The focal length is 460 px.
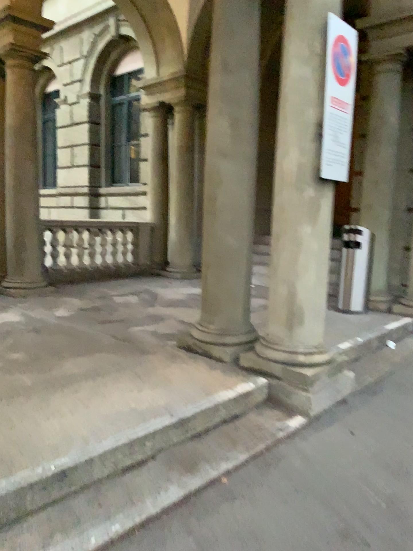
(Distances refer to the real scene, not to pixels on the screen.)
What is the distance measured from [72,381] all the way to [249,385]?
3.87 ft

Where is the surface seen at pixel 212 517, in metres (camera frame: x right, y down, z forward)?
(0.03, 1.07, 2.04)

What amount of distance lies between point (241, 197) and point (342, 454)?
6.29 ft

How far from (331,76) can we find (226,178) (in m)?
1.02

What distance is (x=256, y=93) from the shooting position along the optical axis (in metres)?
3.45

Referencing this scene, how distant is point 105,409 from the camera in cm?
262

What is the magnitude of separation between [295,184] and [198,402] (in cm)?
156

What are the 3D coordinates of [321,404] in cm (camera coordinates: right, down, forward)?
(76, 85, 304)

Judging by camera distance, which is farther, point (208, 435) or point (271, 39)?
point (271, 39)

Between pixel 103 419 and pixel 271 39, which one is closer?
pixel 103 419

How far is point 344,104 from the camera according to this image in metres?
3.06

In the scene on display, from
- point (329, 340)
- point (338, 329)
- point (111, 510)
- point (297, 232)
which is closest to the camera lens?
point (111, 510)

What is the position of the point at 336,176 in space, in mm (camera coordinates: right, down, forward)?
(870, -667, 3068)

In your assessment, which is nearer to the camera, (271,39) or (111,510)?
(111,510)

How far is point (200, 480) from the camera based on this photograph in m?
2.26

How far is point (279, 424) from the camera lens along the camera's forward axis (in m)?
2.87

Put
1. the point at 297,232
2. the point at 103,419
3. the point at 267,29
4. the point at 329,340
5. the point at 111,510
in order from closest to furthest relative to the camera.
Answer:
the point at 111,510 < the point at 103,419 < the point at 297,232 < the point at 267,29 < the point at 329,340

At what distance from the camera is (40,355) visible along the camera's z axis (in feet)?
11.7

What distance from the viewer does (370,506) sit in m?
2.18

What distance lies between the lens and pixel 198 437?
2.64 m

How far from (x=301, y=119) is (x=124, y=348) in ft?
7.43

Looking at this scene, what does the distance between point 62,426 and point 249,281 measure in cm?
183

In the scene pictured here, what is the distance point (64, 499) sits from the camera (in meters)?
2.02
